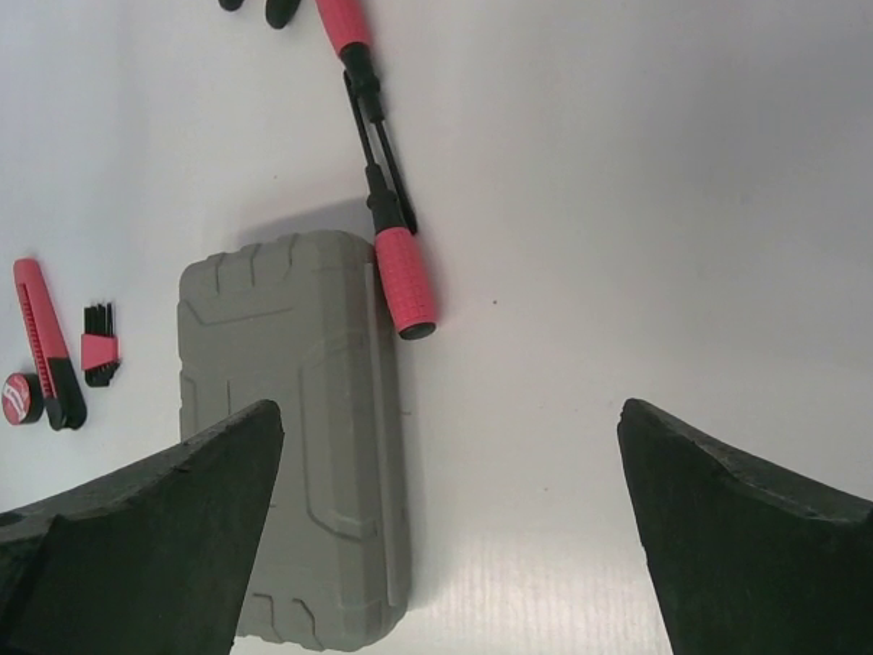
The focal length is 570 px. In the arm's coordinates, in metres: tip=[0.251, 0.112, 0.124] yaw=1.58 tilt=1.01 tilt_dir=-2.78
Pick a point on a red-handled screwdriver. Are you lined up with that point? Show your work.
Red-handled screwdriver: at (403, 276)
Spot straight below the gripper: (574, 388)
Offset right in the image ~ -0.079 m
Offset up in the image ~ 0.054 m
Image right, in the arm's axes = (cos(yaw), sin(yaw)) = (cos(1.58), sin(1.58)) = (-0.009, 1.000)
Image up, in the arm's axes = (-sin(yaw), cos(yaw)) = (-1.000, -0.009)
Move = offset right * image right + offset up * image up = -0.079 * (-0.009, 1.000) + 0.054 * (-1.000, -0.009) = (-0.053, -0.079) m
Goal = tip + move = (0.251, 0.112) + (-0.053, -0.079) = (0.198, 0.033) m
Length of the move = sqrt((-0.053)**2 + (-0.079)**2) = 0.095 m
Lined up (within 0.02 m)? 0.095 >= 0.02, so no
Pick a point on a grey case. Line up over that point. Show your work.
Grey case: at (285, 317)
Spot straight below the gripper: (574, 388)
Offset right in the image ~ -0.131 m
Offset up in the image ~ 0.034 m
Image right, in the arm's axes = (cos(yaw), sin(yaw)) = (cos(1.58), sin(1.58)) = (-0.009, 1.000)
Image up, in the arm's axes = (-sin(yaw), cos(yaw)) = (-1.000, -0.009)
Move = offset right * image right + offset up * image up = -0.131 * (-0.009, 1.000) + 0.034 * (-1.000, -0.009) = (-0.033, -0.131) m
Goal = tip + move = (0.251, 0.112) + (-0.033, -0.131) = (0.218, -0.019) m
Length of the move = sqrt((-0.033)**2 + (-0.131)**2) = 0.135 m
Lined up before moving (within 0.02 m)? 0.135 >= 0.02, so no
